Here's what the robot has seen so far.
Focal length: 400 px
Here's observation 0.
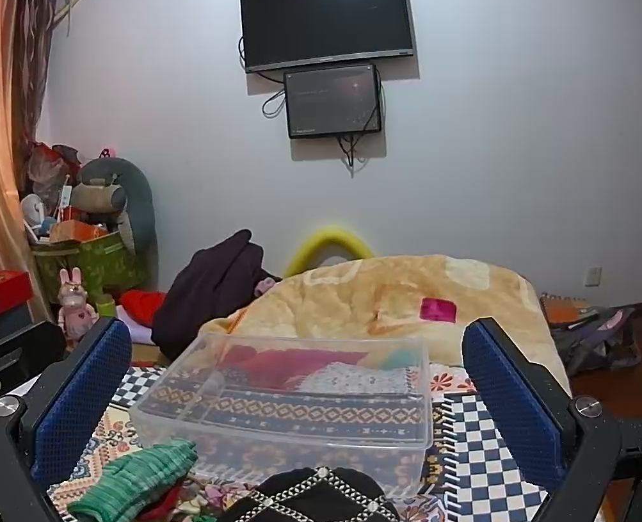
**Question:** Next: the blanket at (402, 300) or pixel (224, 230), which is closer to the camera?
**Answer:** blanket at (402, 300)

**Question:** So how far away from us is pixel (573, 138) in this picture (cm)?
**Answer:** 143.6

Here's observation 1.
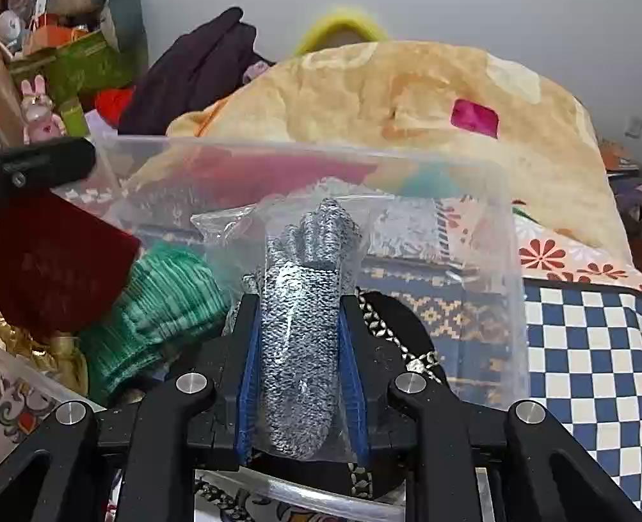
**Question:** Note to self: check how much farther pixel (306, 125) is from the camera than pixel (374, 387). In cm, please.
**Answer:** 56.8

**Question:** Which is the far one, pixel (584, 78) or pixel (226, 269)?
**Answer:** pixel (584, 78)

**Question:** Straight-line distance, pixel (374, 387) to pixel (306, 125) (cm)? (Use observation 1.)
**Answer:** 62.4

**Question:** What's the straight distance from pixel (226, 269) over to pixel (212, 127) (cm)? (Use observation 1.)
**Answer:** 57.6

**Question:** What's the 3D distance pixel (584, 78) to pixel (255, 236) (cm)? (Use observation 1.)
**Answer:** 162.2

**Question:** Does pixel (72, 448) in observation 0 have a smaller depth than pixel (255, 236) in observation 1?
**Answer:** Yes

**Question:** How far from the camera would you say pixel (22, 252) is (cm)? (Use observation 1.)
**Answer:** 12.8

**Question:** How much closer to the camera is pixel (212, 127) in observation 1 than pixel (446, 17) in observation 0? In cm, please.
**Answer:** 74.3

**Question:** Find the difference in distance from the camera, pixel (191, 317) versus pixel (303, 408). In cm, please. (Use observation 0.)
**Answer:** 56.2

